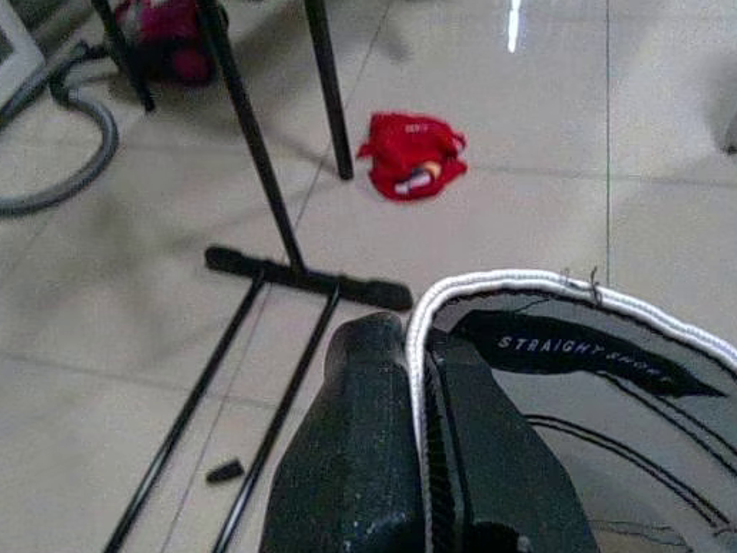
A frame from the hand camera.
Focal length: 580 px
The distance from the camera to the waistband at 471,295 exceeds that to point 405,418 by 2.6 centimeters.
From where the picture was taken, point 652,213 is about 102.2 centimeters away.
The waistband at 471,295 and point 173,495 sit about 88.0 centimeters from each other.
